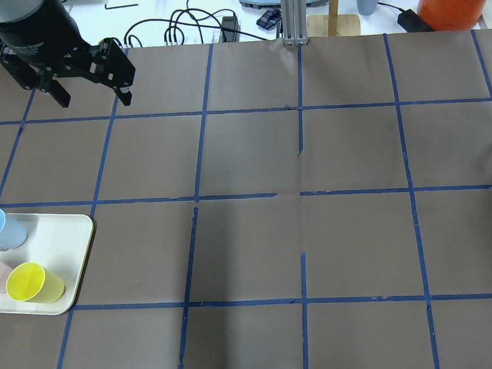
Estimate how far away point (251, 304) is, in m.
0.789
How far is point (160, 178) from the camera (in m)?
0.922
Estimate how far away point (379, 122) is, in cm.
95.0
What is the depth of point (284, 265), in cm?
81.7
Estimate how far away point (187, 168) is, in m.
0.932
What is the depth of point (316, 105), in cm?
98.4
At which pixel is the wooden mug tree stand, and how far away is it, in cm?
(334, 24), 114.3 cm
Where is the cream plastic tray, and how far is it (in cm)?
(59, 242), 86.5 cm
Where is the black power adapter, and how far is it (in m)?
(230, 32), 1.176 m
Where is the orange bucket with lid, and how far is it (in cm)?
(442, 15), 110.0 cm
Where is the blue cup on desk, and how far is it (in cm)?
(365, 7), 118.0 cm
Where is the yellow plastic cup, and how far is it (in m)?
(28, 281), 0.789 m
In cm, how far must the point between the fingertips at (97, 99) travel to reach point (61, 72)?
7.4
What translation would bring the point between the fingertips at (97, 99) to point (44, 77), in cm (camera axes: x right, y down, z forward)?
-3.2, -1.1, -6.9
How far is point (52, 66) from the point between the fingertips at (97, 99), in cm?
8.9
